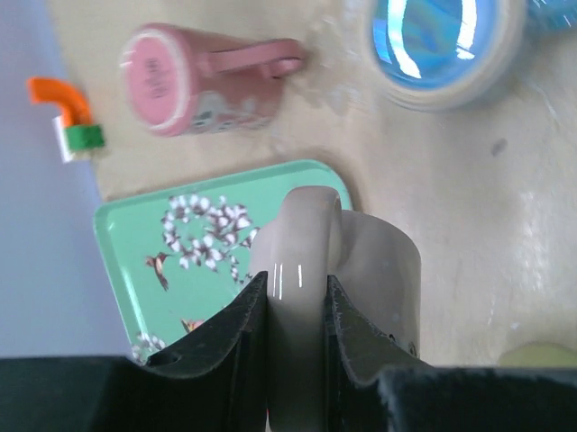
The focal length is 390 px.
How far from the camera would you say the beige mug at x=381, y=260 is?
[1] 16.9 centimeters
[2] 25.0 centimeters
1
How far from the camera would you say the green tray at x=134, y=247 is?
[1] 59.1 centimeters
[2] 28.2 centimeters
1
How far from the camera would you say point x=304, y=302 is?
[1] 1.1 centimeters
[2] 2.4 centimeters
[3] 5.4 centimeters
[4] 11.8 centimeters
4
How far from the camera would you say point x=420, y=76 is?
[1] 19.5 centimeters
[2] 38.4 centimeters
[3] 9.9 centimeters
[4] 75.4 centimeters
1
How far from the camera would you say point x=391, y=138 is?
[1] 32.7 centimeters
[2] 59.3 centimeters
1
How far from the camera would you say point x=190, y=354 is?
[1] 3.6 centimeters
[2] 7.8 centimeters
2
